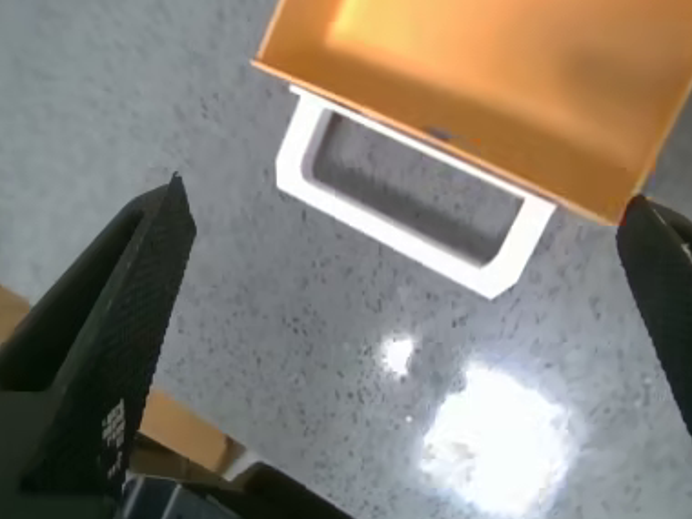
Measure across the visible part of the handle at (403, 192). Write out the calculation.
True span ≈ 14.5 cm
Opposite edges: (286, 134), (529, 255)
Span in pixels = √((529 - 286)² + (255 - 134)²) = 271 px
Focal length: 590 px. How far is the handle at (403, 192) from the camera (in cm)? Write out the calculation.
Depth = focal length × true span / span in pixels = 590 × 14.5 / 271 = 31.6 cm
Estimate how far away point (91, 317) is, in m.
0.084
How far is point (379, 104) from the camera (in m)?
0.319
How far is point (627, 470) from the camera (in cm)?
31.1
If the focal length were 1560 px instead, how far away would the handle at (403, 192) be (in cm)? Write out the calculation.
Depth = focal length × true span / span in pixels = 1560 × 14.5 / 271 = 83.5 cm
